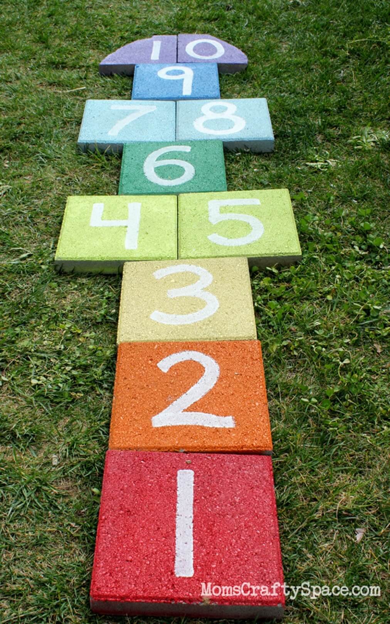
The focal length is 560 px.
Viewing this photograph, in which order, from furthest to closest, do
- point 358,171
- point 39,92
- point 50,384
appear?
1. point 39,92
2. point 358,171
3. point 50,384

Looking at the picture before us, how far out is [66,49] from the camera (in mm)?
4477

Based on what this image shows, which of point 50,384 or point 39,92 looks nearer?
point 50,384

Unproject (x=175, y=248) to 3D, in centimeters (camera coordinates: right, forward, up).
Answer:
(-10, 289, 33)

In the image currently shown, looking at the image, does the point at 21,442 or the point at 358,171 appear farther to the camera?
the point at 358,171

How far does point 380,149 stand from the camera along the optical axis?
3.60 metres

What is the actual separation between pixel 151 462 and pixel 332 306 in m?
1.22

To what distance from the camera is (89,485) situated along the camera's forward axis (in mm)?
2121

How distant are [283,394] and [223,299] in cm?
52

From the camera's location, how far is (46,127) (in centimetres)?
375

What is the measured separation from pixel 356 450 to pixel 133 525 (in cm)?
91

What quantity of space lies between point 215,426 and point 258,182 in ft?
5.81

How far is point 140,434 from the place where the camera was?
2.13 m

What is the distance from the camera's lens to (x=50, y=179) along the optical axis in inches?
135

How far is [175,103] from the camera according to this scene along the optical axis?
3.96m

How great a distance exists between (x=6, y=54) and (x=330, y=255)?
10.4 ft

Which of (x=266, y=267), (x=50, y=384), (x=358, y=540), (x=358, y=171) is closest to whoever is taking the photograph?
(x=358, y=540)

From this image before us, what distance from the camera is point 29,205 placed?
128 inches

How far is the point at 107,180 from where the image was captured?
342 centimetres

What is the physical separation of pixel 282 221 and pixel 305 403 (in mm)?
1109

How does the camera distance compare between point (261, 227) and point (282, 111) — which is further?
point (282, 111)

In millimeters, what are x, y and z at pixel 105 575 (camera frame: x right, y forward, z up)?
(-285, 1799, -841)

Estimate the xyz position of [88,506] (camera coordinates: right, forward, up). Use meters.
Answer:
(-0.39, 2.06, -0.71)
